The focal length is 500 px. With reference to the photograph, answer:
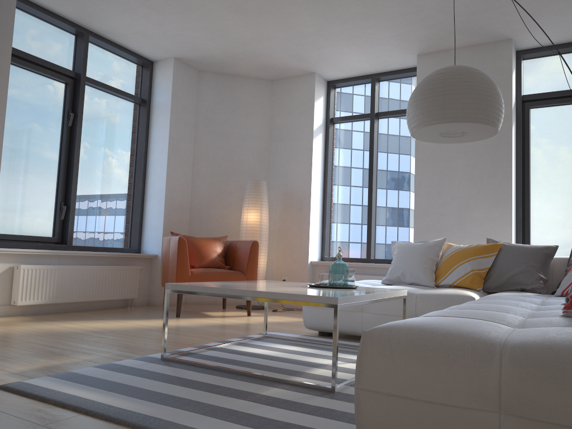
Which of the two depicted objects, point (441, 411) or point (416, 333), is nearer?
point (441, 411)

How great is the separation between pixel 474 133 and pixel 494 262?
132 cm

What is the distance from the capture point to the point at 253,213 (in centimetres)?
593

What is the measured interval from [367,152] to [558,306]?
4.06 m

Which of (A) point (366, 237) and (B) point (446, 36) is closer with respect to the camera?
(B) point (446, 36)

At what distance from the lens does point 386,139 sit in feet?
20.5

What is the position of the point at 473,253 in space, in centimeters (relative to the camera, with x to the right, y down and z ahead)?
(153, 32, 404)

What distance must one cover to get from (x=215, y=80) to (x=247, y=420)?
533 centimetres

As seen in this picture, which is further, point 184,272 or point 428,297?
point 184,272

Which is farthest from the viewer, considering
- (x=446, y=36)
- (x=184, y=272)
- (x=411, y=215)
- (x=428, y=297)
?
(x=411, y=215)

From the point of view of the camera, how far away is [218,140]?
6413mm

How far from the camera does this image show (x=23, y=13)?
488cm

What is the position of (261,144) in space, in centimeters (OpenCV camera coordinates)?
(-33, -93, 655)

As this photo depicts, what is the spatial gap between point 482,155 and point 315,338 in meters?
2.80

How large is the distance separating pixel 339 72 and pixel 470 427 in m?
5.51

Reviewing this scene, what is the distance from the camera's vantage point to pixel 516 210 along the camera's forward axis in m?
5.30

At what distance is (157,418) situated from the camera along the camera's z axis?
1.81 m

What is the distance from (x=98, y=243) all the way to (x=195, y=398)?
396cm

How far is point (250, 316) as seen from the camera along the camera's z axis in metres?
5.17

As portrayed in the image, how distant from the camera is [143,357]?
2856 mm

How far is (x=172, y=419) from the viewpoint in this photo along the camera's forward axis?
1.81m

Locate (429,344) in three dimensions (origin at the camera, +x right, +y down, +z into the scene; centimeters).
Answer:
(41, 37, 142)

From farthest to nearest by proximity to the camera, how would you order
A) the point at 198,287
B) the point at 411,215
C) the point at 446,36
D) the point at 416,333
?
the point at 411,215, the point at 446,36, the point at 198,287, the point at 416,333
